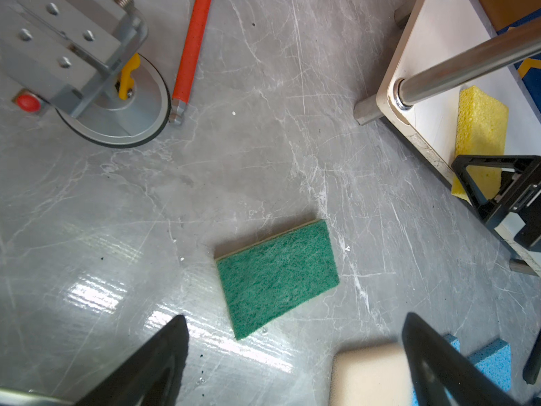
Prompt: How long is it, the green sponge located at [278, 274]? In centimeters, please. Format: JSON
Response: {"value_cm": 11.1}

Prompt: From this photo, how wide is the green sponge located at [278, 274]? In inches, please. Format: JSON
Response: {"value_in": 2.7}

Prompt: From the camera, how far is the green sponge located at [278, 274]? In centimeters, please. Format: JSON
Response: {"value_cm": 21.6}

